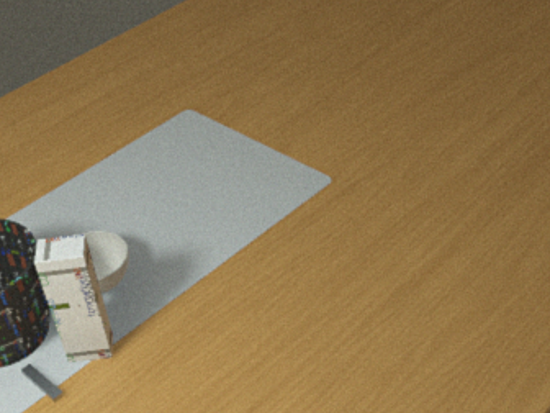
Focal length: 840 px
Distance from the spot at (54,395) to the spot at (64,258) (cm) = 16 centimetres
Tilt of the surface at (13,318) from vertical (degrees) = 4°
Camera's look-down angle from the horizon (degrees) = 39°
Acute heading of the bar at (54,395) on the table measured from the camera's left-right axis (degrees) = 42°
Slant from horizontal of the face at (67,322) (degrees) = 90°
